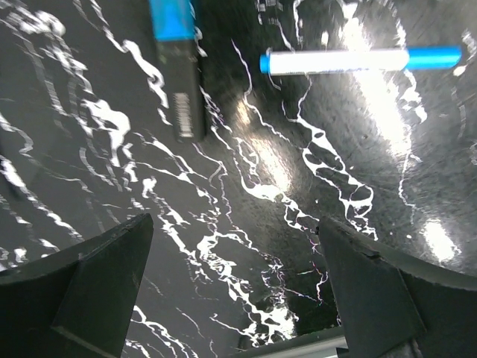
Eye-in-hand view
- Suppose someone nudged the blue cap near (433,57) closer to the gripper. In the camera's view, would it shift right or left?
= left
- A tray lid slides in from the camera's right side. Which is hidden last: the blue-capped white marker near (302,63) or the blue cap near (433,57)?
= the blue-capped white marker
